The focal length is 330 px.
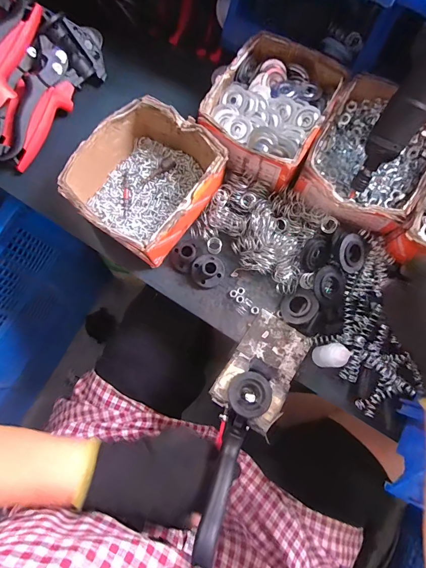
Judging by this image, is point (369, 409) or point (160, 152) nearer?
point (369, 409)

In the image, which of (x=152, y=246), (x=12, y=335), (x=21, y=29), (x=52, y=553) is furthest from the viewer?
(x=12, y=335)

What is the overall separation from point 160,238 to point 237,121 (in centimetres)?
18.7

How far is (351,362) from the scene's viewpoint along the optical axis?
39.3cm

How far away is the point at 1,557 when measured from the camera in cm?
22.0

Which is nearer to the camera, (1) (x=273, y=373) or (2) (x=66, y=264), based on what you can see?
(1) (x=273, y=373)

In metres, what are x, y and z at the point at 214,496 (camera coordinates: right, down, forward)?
(0.001, 0.200, 0.309)

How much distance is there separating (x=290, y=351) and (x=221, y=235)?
17.0 centimetres

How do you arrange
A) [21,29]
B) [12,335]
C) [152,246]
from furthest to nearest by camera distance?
[12,335] > [21,29] > [152,246]

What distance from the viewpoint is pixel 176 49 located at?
1.682 ft

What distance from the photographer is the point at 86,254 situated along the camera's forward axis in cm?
80.9

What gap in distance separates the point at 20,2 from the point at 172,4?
211mm

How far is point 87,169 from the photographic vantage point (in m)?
0.405

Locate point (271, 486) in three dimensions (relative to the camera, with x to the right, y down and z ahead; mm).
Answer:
(83, 289, 467)

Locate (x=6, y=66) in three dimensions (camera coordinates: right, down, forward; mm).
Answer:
(-262, -276, 415)

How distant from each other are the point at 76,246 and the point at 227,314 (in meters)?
0.501

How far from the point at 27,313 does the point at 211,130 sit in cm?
58.5

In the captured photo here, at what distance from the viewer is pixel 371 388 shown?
38.9 cm

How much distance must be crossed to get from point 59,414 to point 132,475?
0.228m

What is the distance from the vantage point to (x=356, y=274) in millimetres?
403

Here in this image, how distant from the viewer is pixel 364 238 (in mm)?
396

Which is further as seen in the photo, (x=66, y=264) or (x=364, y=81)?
(x=66, y=264)

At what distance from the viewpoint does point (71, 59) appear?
449 mm
